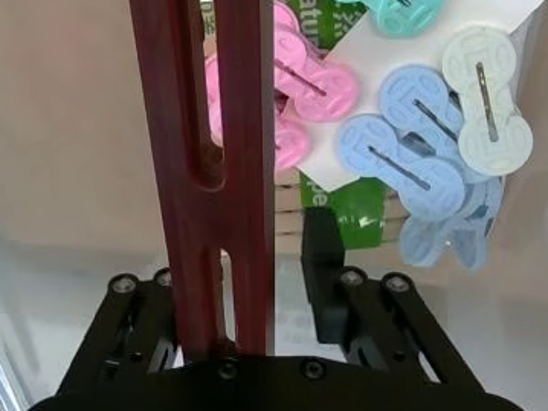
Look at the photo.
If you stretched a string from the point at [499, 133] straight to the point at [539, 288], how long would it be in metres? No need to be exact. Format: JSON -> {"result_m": 0.13}
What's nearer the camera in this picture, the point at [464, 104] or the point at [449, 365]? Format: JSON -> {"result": "point at [449, 365]"}
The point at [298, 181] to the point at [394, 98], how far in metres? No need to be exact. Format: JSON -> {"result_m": 0.06}
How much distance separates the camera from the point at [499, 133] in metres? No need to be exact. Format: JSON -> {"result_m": 0.22}
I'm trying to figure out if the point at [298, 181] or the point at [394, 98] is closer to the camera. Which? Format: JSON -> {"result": "point at [394, 98]"}
